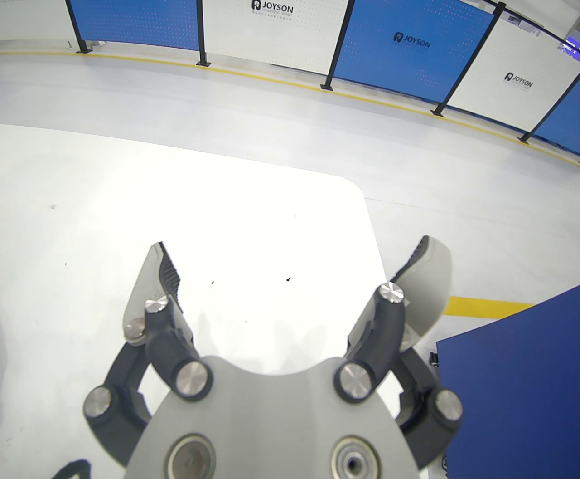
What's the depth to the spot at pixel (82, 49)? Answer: Roughly 219.2 centimetres
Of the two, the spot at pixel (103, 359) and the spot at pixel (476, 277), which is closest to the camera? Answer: The spot at pixel (103, 359)
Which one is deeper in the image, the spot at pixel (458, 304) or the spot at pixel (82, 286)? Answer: The spot at pixel (458, 304)
